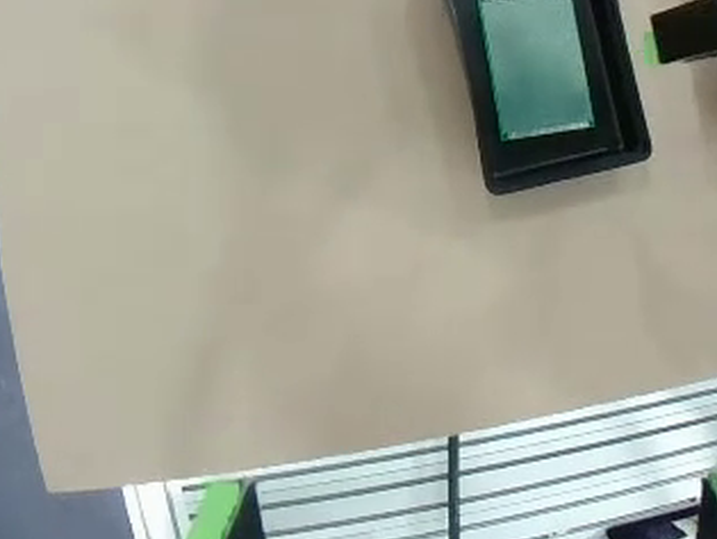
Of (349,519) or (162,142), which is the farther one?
(349,519)

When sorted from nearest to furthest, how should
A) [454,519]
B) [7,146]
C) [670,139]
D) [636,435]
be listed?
[7,146] < [670,139] < [454,519] < [636,435]

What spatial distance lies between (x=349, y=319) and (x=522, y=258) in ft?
0.476

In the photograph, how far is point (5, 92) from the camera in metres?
0.599

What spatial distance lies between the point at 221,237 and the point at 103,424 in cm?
17.7

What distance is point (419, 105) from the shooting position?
625mm

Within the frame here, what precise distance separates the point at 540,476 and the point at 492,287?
0.867ft

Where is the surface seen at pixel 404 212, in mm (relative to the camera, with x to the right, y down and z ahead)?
(35, -44, 631)

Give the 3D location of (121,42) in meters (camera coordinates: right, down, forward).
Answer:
(-0.187, -0.173, 0.603)

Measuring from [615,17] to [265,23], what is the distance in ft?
0.902

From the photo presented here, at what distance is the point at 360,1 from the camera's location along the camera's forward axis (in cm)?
61.5

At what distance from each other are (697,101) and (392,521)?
49.2 cm

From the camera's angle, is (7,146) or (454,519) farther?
(454,519)

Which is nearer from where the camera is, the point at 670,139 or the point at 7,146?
the point at 7,146

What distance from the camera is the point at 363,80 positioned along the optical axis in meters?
0.620

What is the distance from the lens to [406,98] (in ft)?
2.047

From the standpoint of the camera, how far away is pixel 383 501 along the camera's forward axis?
786 mm

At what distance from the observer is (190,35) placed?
0.607 metres

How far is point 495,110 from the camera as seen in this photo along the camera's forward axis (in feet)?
2.043

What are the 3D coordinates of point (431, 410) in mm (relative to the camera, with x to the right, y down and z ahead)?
(56, 113, 646)

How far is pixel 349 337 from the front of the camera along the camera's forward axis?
2.086 feet

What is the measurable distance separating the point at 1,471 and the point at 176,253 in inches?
44.64

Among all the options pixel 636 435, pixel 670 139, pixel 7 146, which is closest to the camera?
pixel 7 146
